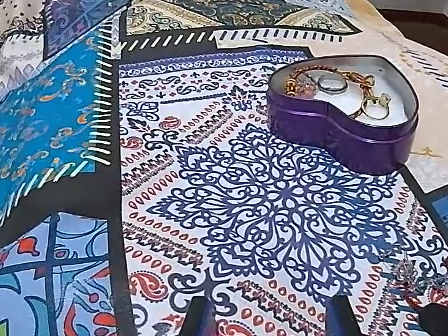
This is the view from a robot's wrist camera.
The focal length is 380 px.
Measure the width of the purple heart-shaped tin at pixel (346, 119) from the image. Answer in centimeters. 9.5cm
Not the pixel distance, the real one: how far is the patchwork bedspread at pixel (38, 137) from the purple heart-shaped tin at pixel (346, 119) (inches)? 7.6in
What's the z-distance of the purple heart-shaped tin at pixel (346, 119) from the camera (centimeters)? 20.6cm
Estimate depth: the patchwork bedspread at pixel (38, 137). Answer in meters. 0.207m
